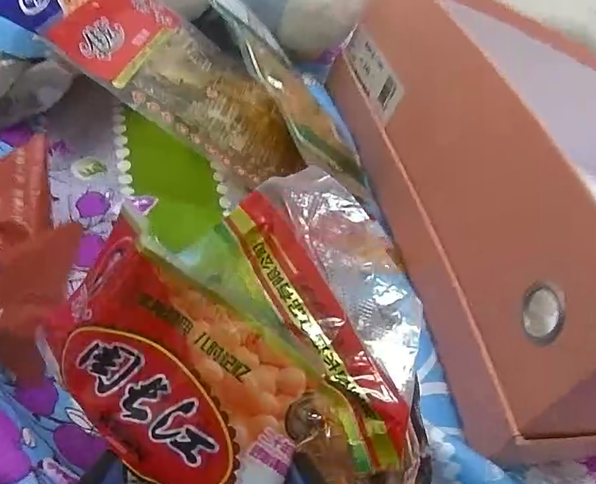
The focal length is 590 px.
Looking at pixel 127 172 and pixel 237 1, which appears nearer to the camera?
pixel 127 172

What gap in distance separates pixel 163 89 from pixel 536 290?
0.668 feet

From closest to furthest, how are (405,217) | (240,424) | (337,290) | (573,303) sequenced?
(240,424) → (337,290) → (573,303) → (405,217)

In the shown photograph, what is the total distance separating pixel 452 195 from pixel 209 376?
0.659 ft

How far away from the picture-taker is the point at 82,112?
12.54 inches

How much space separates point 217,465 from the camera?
13.7 centimetres

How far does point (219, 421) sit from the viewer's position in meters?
0.14

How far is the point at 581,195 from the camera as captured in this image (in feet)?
0.74

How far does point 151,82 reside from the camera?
0.29m

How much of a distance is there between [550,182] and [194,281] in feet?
0.56

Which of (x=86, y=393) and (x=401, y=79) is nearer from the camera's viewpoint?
(x=86, y=393)

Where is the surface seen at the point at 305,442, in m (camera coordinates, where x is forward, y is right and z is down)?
(0.140, 0.002, 0.049)

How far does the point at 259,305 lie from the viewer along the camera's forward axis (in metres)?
0.15

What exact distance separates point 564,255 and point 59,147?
0.832ft

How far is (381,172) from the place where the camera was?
14.43 inches

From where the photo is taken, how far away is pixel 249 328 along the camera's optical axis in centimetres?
14.6

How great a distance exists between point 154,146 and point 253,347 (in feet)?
0.67

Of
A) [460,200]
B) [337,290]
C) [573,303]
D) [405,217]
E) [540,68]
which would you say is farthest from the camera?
[540,68]

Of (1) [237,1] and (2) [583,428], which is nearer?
(2) [583,428]

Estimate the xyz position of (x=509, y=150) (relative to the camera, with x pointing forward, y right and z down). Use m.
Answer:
(0.268, 0.100, -0.045)

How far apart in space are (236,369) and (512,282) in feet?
0.53

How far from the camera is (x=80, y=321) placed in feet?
0.47

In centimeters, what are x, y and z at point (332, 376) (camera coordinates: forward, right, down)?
(15.1, 0.9, 3.4)
